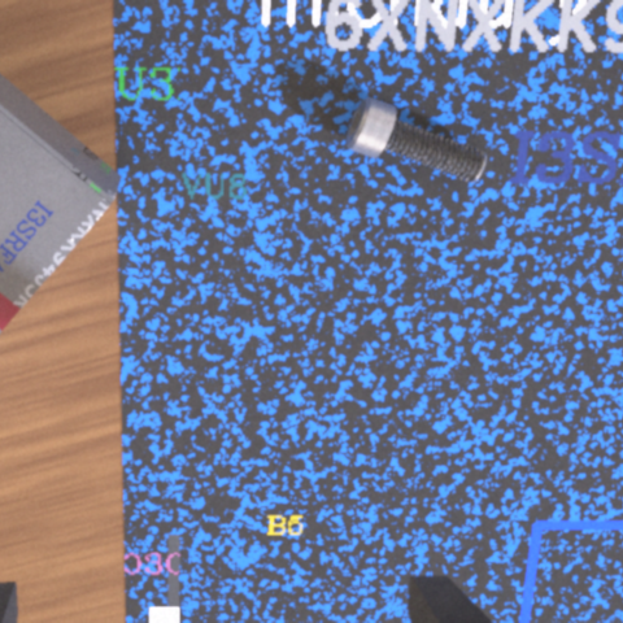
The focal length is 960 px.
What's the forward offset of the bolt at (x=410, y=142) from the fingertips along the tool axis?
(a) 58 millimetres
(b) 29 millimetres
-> (a)
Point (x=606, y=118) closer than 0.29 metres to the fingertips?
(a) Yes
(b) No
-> (a)
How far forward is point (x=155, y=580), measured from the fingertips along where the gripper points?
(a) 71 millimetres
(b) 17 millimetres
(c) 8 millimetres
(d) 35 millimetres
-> (a)
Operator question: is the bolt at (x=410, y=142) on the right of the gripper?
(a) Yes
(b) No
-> (a)
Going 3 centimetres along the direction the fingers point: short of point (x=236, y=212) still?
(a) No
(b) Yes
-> (b)
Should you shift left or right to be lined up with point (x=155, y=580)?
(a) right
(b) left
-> (b)
